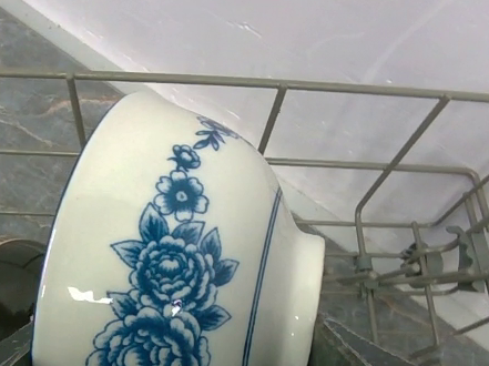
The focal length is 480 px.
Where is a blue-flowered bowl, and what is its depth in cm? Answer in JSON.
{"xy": [176, 306], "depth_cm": 9.9}
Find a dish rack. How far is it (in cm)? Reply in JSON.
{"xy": [418, 278], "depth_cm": 34.3}
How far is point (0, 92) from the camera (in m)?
0.439
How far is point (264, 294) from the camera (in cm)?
10.8
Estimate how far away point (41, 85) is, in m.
0.446
